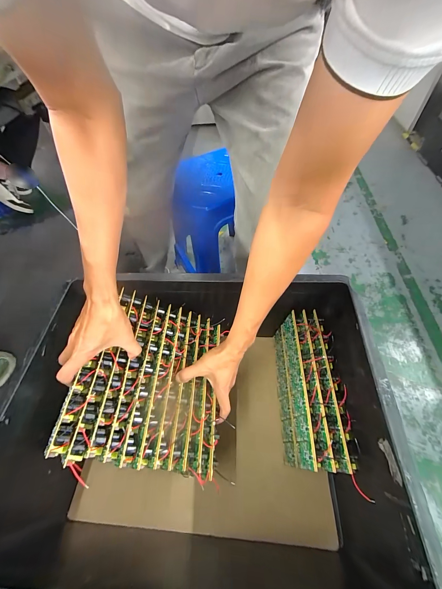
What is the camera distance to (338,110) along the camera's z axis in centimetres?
19.6

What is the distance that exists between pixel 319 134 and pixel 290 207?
70mm

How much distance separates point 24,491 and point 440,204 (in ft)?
6.28

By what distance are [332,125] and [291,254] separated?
129 mm

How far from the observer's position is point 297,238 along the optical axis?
0.28 meters

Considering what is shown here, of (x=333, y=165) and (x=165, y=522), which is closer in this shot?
(x=333, y=165)

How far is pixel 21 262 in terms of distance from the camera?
140.6 centimetres

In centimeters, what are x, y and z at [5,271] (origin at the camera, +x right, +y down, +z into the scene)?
(-123.3, -13.2, 135.1)

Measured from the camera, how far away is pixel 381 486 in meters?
0.30

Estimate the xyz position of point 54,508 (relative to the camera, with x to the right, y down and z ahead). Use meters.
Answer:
(-0.287, 0.369, 0.405)

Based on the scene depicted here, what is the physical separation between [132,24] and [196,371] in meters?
0.53

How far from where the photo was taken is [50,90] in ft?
0.78

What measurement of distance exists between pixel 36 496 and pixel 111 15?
0.73 meters

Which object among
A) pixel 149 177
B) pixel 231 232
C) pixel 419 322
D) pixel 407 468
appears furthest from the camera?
pixel 231 232

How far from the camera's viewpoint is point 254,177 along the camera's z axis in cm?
42.5

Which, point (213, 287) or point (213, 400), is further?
point (213, 287)

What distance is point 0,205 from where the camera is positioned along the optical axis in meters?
1.51

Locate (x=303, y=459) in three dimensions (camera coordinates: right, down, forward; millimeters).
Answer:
(134, 268, 383)

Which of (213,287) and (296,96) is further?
(213,287)

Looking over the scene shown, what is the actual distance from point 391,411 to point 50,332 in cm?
52.0

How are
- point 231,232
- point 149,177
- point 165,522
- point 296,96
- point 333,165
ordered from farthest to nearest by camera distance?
point 231,232 → point 149,177 → point 165,522 → point 296,96 → point 333,165

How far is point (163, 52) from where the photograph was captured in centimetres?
36.4

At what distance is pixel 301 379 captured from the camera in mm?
419
